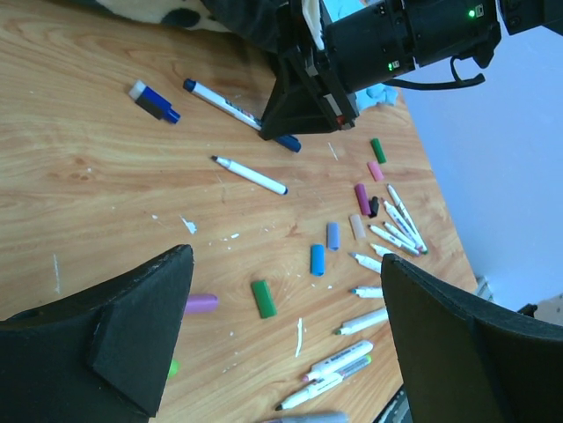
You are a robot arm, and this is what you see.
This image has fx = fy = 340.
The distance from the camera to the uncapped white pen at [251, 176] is 0.320 metres.
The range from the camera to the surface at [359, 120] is 0.548 metres.
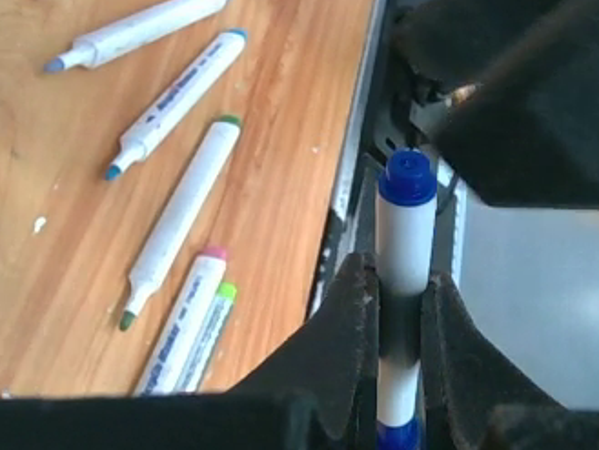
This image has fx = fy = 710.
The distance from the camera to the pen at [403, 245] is 0.116 metres.
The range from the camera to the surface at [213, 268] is 0.308 metres.
